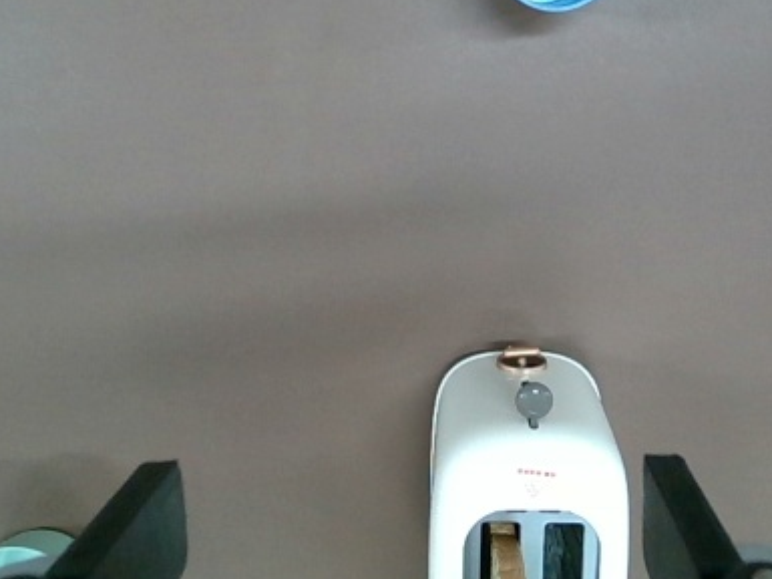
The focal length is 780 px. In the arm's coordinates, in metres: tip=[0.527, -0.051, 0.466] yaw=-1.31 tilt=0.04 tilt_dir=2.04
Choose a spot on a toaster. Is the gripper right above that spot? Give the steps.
Toaster: pixel (531, 509)
Spot straight below the gripper: (467, 189)
Offset right in the picture: about 0.043 m
Offset up in the picture: about -0.192 m
Picture right, in the arm's axes = (cos(yaw), sin(yaw)) = (cos(-1.31), sin(-1.31)) = (0.258, -0.966)
Picture up, in the arm's axes = (-sin(yaw), cos(yaw)) = (0.966, 0.258)
Move = offset right * picture right + offset up * picture up = 0.043 * (0.258, -0.966) + (-0.192) * (0.966, 0.258) = (-0.174, -0.091) m
Target = tip + move = (0.527, -0.051) + (-0.174, -0.091) = (0.353, -0.142) m
Length of the move = sqrt((-0.174)^2 + (-0.091)^2) = 0.196 m
Lined up (within 0.02 m)? 0.196 >= 0.02, so no
